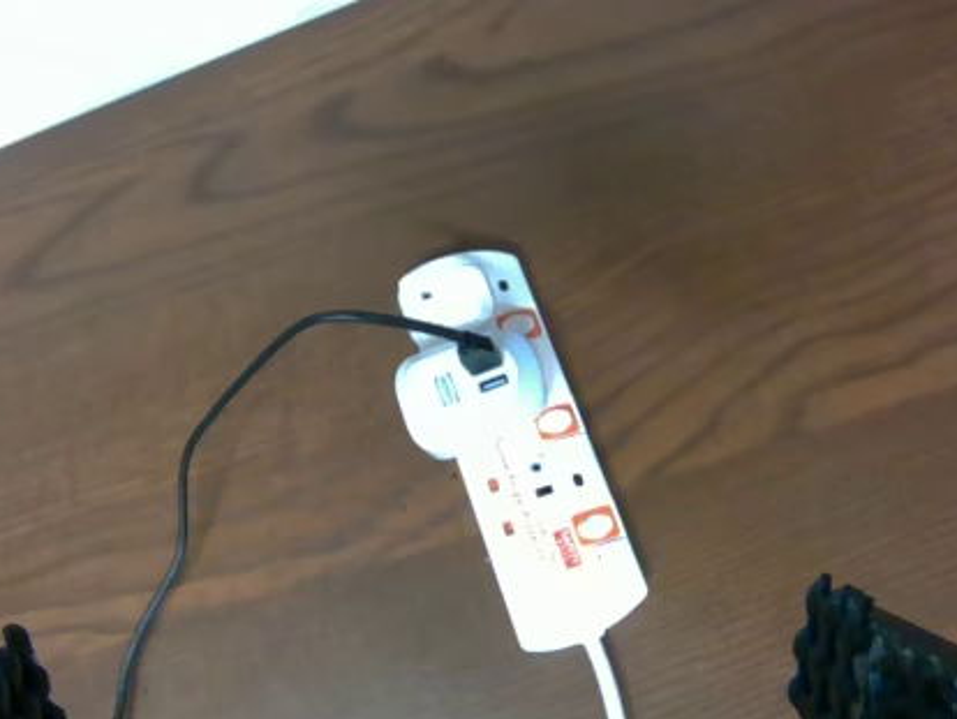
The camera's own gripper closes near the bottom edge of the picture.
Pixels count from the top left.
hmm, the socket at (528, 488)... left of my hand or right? Right, I think.
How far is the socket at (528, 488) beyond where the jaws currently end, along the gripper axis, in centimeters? 24.5 cm from the fingertips.
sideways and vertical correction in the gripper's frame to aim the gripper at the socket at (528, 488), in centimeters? Move the gripper 6.1 cm right and 11.4 cm down.
